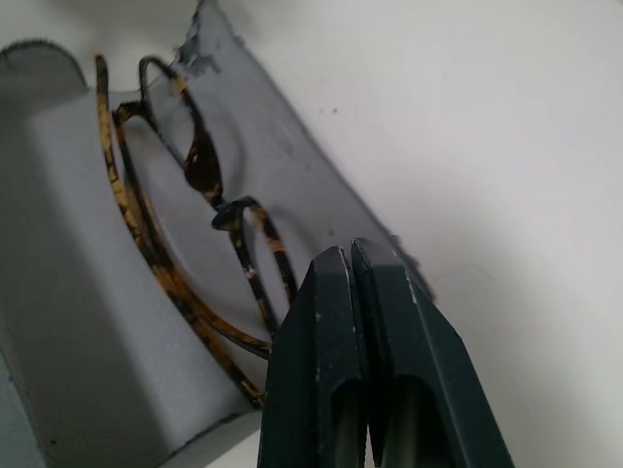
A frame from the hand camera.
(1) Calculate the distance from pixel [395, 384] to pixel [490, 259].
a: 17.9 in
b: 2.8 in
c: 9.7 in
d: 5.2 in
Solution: d
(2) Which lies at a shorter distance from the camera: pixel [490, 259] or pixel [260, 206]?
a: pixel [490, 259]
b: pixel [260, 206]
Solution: b
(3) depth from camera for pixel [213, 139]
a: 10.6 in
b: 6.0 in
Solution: b
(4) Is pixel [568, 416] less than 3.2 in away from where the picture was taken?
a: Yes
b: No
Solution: b
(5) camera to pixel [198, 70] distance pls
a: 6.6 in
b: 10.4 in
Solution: a
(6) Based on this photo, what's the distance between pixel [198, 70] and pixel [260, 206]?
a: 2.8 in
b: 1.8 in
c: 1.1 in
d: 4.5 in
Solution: a
